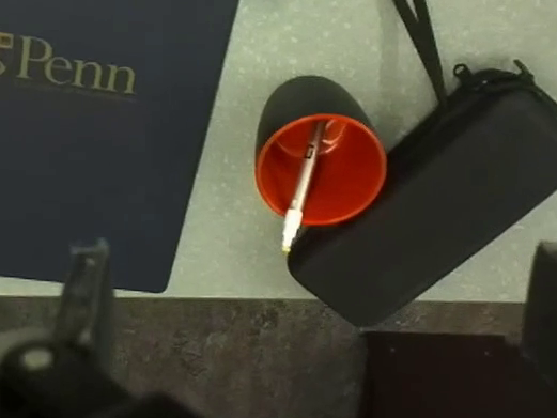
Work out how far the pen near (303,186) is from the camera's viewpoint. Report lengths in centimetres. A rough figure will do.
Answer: Estimated at 56cm.
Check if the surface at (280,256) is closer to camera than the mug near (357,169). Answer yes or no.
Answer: No.
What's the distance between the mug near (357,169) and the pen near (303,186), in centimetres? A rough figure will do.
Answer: 5cm or so.
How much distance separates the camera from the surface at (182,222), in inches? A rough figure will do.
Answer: That's 26in.
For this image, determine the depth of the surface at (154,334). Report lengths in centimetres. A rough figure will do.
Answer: Around 177cm.
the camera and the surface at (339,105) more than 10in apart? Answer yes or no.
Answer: Yes.
